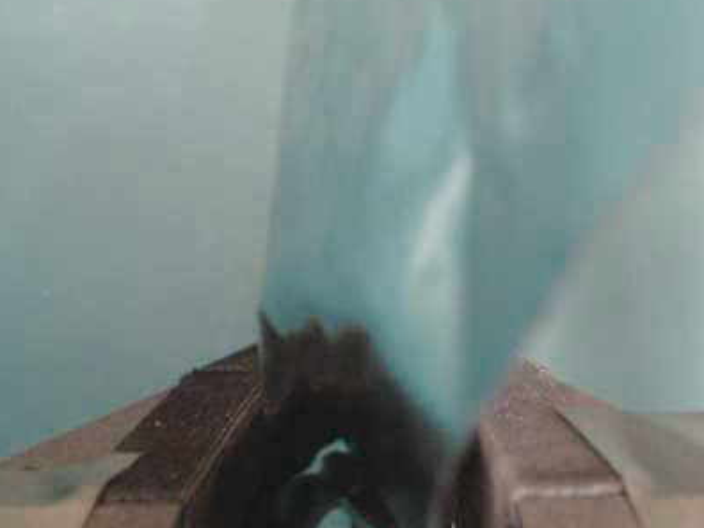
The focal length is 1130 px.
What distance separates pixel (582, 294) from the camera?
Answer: It's about 187 mm away.
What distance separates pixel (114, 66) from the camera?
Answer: It's about 188 mm away.
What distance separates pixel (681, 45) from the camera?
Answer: It's about 205 mm away.
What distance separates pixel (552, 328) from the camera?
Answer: It's about 185 mm away.
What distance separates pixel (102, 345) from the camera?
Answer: It's about 166 mm away.
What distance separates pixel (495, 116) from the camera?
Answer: It's about 190 mm away.
